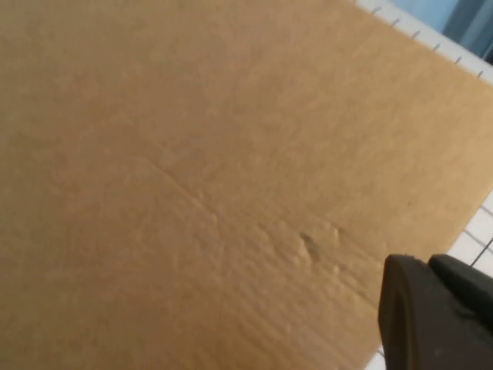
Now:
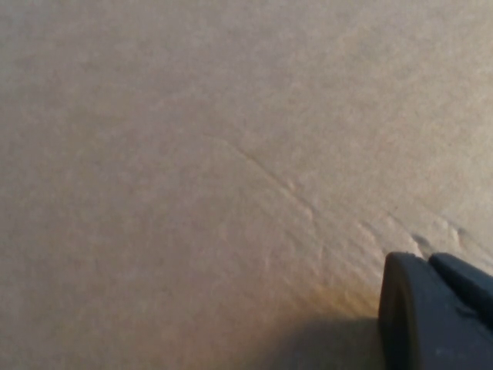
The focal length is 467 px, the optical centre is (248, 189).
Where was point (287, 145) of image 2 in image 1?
[200, 162]
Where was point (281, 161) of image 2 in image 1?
[193, 176]
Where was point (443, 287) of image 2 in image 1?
on the gripper
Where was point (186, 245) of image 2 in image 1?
[106, 247]
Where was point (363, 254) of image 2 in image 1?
[257, 251]
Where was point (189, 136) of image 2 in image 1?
[113, 155]
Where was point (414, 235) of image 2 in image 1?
[301, 234]
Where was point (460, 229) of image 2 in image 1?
[340, 228]
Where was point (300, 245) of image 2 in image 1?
[205, 245]
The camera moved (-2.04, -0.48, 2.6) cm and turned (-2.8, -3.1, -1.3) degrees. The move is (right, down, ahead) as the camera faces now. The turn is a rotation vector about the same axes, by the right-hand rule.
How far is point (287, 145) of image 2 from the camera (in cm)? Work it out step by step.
Same point in image 1: (200, 162)
Lens distortion: small
Without the rotation = (200, 162) rotated by (2.8, 3.1, 1.3) degrees = (226, 138)
Parallax in x = 226 - 287 = -61 px
Pixels from centre = 226 - 248 = -22 px
Depth = (focal length × move right - pixels from centre × move ahead) / parallax = (467 × (-2.04) - (-22) × 2.6) / (-61) = (-952.68 - (-57.2)) / (-61) = -895.48 / (-61) = 14.7 cm
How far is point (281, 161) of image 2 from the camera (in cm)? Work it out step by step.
Same point in image 1: (193, 176)
Lens distortion: small
Without the rotation = (193, 176) rotated by (2.8, 3.1, 1.3) degrees = (219, 152)
Parallax in x = 219 - 281 = -62 px
Pixels from centre = 219 - 248 = -29 px
Depth = (focal length × move right - pixels from centre × move ahead) / parallax = (467 × (-2.04) - (-29) × 2.6) / (-62) = (-952.68 - (-75.4)) / (-62) = -877.28 / (-62) = 14.1 cm
